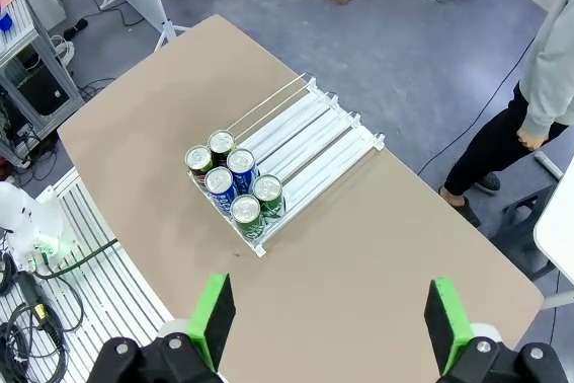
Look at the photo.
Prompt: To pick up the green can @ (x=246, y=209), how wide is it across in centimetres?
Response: 4.6

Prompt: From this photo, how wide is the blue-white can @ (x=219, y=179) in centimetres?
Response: 4.7

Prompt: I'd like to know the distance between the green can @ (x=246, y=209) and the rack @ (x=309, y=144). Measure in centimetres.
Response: 26.9

